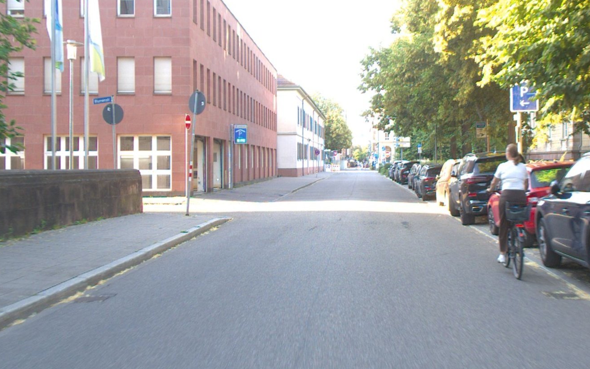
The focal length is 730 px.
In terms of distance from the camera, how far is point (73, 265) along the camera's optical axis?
434 inches

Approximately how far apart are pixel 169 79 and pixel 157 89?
608mm

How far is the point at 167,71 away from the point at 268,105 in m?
28.7

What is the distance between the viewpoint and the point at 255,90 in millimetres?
50380

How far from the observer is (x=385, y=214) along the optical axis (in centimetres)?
2153

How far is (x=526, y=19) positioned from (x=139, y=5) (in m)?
16.8

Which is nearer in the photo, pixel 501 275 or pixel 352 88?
pixel 501 275

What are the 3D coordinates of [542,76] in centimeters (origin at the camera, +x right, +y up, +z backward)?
(657, 273, -1880)

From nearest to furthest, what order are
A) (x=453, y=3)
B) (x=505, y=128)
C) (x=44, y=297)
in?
(x=44, y=297), (x=453, y=3), (x=505, y=128)

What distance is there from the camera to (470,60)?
30240mm

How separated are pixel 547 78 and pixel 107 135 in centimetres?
1842

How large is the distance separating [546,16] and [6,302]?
45.0 feet

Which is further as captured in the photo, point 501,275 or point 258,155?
point 258,155

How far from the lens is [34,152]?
100 ft

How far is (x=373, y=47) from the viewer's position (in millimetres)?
48536

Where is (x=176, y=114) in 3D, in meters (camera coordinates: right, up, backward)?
(-4.81, 2.73, -30.03)

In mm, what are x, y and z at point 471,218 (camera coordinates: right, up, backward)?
(4527, -835, -18366)

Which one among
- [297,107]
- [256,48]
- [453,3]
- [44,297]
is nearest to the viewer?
[44,297]

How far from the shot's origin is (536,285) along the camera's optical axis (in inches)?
366

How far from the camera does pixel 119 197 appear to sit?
19166mm

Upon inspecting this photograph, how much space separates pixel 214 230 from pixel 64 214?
351cm

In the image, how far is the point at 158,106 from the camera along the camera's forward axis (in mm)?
30097

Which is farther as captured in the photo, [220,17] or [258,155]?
[258,155]
